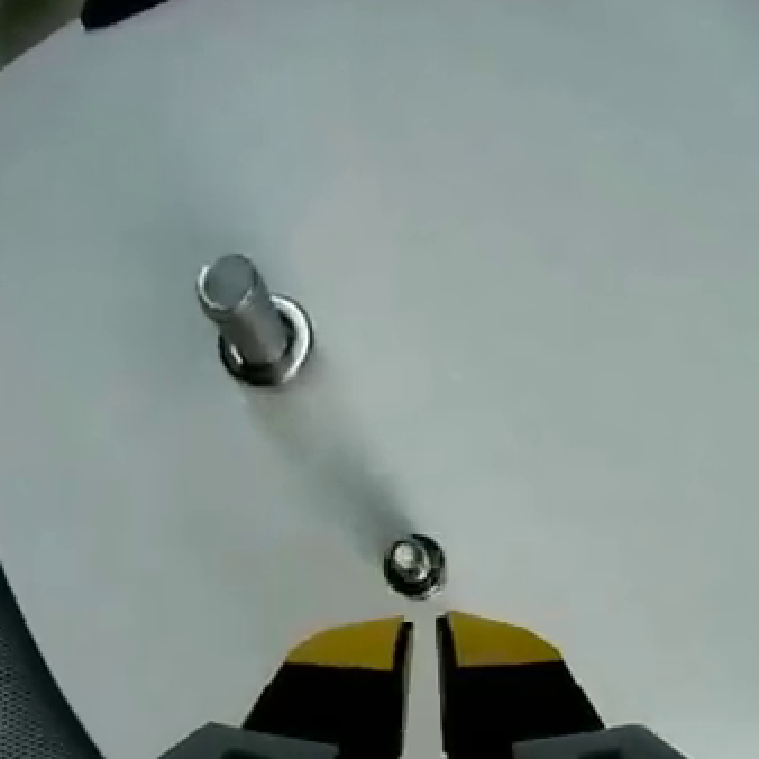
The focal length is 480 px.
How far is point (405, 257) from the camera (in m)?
0.197
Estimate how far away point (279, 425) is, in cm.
17.9
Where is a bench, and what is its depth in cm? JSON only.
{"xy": [661, 272], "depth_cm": 20.5}
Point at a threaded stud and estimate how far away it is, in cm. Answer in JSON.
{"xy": [241, 311], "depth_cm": 12.5}
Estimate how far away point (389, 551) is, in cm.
17.1
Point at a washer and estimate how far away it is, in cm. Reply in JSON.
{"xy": [414, 567], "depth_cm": 16.8}
